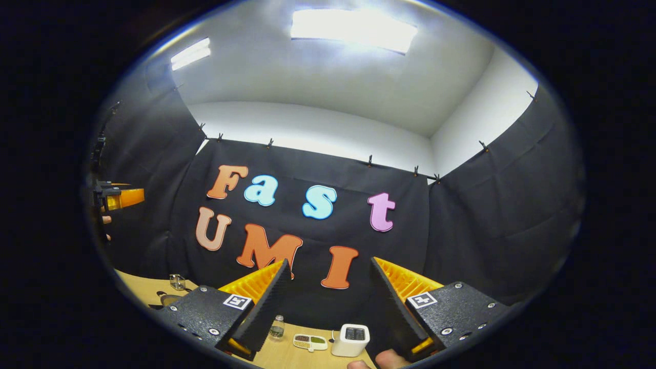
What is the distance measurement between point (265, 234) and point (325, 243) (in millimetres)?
348

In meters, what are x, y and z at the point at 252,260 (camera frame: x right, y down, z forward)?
(-0.410, 0.393, 0.857)

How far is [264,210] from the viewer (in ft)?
3.21

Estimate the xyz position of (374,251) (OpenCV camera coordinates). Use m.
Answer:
(0.293, 0.337, 0.909)

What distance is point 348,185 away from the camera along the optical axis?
3.522 feet

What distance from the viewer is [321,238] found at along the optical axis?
92.3cm

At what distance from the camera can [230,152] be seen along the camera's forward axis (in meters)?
1.11

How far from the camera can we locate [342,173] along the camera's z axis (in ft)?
3.65

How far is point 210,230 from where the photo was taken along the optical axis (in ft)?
2.89

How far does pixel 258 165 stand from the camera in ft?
3.59

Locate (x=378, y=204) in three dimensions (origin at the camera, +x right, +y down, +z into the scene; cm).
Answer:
(34.7, 2.9, 102.5)

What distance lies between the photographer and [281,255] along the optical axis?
87.7 centimetres

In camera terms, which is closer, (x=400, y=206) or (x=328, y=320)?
(x=328, y=320)

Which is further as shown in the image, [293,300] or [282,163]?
[282,163]

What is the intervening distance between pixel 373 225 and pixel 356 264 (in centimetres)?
27.9

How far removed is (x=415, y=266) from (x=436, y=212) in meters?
0.44

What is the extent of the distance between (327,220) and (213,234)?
727 mm

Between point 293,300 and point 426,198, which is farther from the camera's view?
point 426,198

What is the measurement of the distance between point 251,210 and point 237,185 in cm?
23.2

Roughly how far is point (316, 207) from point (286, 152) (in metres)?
0.52

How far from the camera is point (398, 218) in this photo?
997 mm
